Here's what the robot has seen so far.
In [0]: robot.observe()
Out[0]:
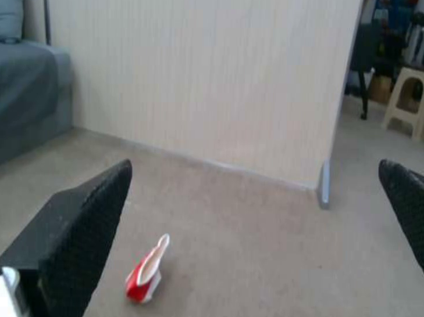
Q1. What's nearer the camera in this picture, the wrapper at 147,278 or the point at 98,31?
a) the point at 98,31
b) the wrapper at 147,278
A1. b) the wrapper at 147,278

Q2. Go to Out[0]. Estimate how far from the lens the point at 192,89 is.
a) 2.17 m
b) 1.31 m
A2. b) 1.31 m

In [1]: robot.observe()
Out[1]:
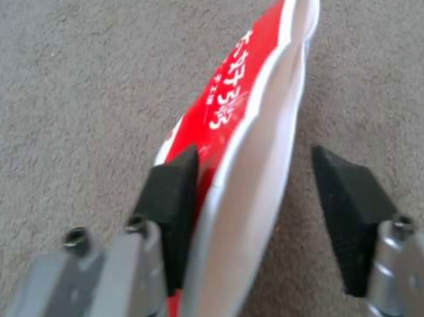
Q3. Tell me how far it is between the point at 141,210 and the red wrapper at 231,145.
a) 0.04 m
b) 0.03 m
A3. a) 0.04 m

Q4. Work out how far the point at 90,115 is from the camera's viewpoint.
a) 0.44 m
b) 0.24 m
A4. b) 0.24 m

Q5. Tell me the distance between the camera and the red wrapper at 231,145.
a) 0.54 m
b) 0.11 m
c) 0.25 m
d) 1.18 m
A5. b) 0.11 m

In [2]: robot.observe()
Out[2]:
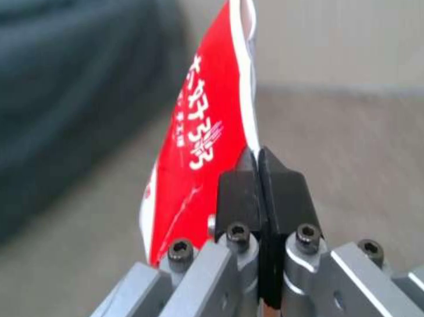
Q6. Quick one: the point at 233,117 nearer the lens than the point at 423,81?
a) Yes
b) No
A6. a) Yes

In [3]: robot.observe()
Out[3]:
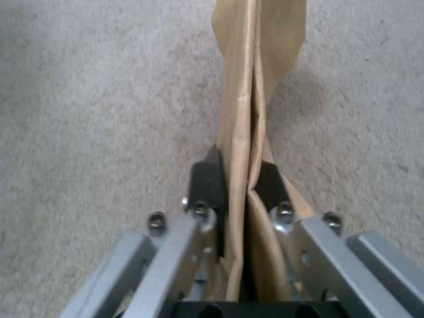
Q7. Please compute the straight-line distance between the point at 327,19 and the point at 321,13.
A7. 0.01 m

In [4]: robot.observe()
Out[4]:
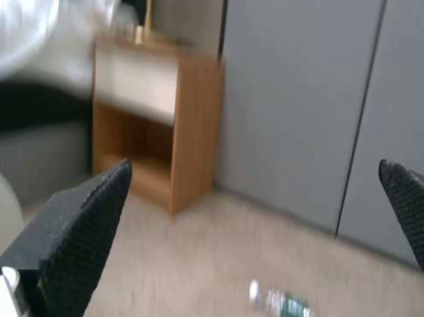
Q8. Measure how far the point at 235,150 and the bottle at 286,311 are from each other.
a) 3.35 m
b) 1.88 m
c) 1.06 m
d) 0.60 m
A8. d) 0.60 m

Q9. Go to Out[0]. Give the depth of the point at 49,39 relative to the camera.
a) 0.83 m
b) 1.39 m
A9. b) 1.39 m

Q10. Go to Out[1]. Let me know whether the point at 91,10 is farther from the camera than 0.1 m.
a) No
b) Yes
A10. b) Yes

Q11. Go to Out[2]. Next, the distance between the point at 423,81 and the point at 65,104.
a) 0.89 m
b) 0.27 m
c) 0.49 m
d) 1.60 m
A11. a) 0.89 m

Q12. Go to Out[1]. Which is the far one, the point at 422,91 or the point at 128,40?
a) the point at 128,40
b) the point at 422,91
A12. a) the point at 128,40

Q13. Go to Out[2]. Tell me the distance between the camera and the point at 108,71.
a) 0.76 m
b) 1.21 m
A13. a) 0.76 m

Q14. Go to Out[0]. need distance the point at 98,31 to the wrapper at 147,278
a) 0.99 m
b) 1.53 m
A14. a) 0.99 m

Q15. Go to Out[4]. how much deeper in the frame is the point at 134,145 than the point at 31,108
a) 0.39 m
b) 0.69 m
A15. a) 0.39 m

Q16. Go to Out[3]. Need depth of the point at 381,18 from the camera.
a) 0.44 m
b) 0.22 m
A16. b) 0.22 m

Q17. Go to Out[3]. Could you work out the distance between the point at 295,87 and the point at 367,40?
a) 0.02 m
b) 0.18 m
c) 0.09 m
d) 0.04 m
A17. c) 0.09 m

